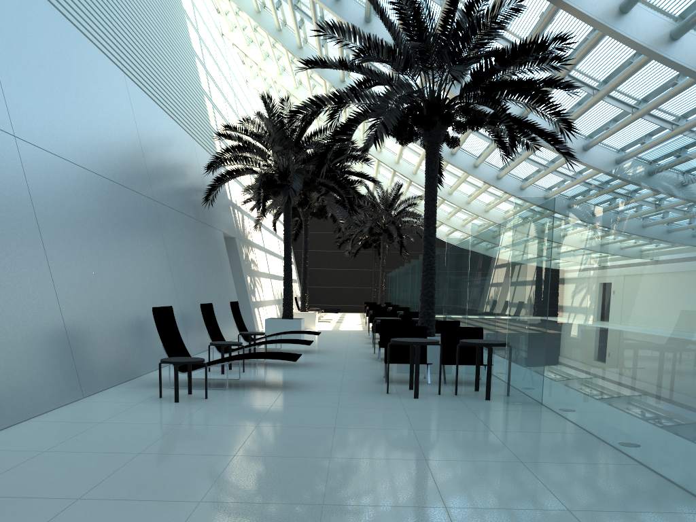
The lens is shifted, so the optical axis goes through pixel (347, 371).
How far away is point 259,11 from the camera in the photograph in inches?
834

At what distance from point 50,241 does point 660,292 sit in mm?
6957

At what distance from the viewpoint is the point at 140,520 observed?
364cm

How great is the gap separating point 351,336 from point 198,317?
6.67 metres

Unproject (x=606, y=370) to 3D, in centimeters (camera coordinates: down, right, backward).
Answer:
(0, 254, -582)

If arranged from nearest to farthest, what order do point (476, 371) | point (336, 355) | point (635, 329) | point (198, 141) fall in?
point (635, 329)
point (476, 371)
point (336, 355)
point (198, 141)

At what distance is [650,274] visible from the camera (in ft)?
16.4

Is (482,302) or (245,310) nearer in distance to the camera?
(482,302)

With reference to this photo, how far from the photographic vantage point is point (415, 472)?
4713mm

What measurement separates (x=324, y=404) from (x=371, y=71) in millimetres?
6258

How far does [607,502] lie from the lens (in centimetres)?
411

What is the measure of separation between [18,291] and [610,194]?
250 inches

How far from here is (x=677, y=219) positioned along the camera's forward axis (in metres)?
4.58

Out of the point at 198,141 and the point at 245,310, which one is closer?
the point at 198,141

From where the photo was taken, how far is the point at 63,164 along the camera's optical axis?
8343 millimetres

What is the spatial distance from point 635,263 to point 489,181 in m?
17.9

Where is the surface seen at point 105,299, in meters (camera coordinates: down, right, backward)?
(-1.07, -3.62, -8.85)

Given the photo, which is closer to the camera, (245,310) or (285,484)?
(285,484)

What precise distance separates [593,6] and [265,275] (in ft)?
57.8

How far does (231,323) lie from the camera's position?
1704 cm

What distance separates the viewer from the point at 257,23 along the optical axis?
21297 mm

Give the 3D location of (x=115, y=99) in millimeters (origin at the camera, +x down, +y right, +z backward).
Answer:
(-5064, -4326, -11045)

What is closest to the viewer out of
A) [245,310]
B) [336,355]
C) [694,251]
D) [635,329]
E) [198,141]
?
[694,251]
